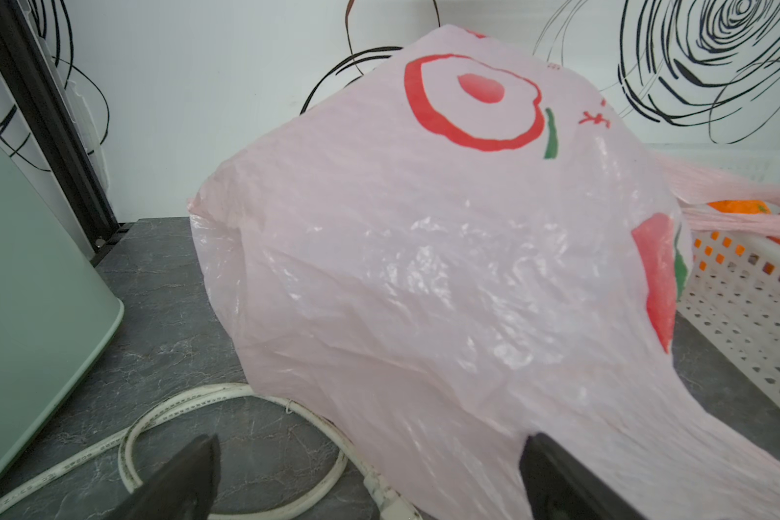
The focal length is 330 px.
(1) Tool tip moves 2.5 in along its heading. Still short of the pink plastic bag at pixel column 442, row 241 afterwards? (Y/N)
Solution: N
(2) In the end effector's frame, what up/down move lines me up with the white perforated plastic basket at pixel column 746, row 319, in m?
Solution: It's 0.078 m down.
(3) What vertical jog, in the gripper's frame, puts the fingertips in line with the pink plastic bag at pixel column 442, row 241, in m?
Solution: It's 0.044 m up in the gripper's frame.
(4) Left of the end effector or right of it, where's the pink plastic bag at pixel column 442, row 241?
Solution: Confirmed: right.
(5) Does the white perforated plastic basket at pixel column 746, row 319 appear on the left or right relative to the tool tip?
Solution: Easy: right.
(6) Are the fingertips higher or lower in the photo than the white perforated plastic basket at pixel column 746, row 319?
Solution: The fingertips are lower in the photo.
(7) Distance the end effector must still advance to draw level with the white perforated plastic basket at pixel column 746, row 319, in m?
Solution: 0.160 m along the approach axis.
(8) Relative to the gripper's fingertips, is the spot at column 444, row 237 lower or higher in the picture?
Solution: In the picture, the spot at column 444, row 237 appears higher than the gripper's fingertips.
